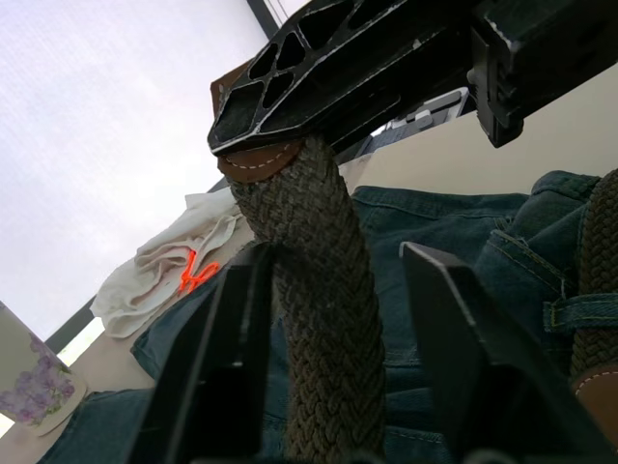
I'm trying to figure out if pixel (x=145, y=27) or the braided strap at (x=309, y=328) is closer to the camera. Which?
braided strap at (x=309, y=328)
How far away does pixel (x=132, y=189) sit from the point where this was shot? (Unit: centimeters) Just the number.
86.4
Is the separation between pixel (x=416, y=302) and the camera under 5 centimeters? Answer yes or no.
no
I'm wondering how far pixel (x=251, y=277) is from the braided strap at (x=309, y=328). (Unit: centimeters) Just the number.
3.5
